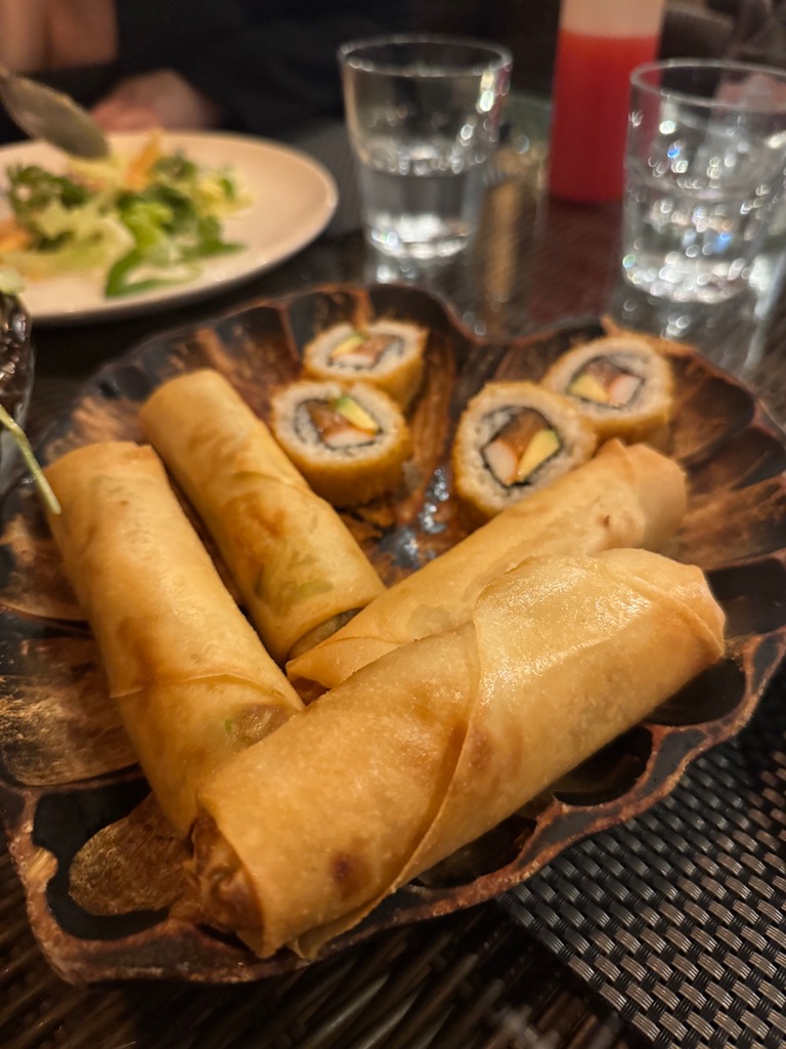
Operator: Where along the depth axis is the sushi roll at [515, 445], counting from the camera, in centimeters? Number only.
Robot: 26.4
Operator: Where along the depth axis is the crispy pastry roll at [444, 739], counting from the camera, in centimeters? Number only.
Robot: 18.2
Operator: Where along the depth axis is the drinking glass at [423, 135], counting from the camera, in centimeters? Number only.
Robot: 37.9
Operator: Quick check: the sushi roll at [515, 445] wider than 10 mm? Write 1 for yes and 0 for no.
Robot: 1
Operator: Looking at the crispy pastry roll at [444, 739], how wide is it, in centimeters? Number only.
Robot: 3.5
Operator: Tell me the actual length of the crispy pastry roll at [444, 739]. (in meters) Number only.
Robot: 0.104
